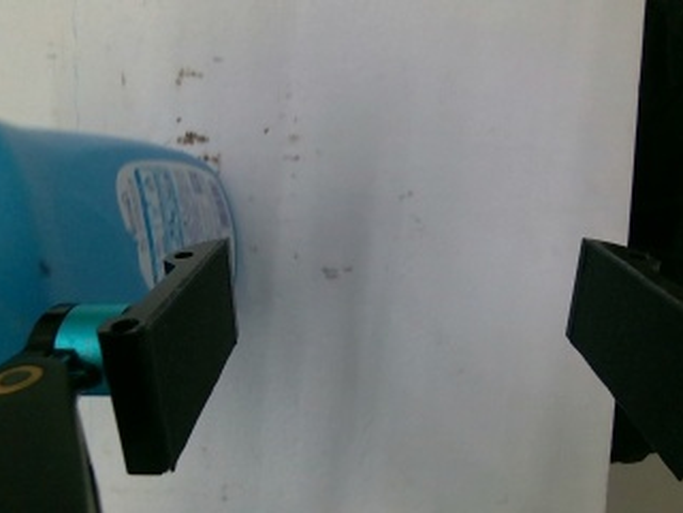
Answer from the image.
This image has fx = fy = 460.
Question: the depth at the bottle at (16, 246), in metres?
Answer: 0.099 m

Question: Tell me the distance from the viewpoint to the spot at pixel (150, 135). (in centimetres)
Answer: 25.3 cm

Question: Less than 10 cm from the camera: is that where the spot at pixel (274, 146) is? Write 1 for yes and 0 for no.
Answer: 0

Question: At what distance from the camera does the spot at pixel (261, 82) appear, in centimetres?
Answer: 24.8 cm

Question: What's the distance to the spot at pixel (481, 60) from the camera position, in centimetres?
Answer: 24.2 cm

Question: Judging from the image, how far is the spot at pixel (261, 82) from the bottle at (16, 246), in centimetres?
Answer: 17.6 cm

